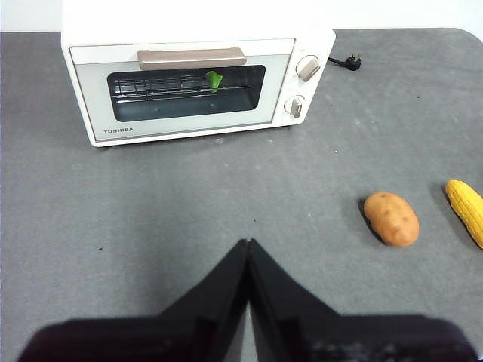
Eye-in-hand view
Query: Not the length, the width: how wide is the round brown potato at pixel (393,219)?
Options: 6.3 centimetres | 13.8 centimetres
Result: 6.3 centimetres
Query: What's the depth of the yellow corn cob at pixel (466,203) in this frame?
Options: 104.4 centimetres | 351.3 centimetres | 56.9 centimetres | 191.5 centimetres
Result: 56.9 centimetres
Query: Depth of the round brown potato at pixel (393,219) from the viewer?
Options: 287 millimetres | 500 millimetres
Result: 500 millimetres
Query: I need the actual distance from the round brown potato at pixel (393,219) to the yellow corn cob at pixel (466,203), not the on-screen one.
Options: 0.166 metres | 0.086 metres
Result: 0.166 metres
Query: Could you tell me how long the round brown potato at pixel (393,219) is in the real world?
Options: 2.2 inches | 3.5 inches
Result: 3.5 inches
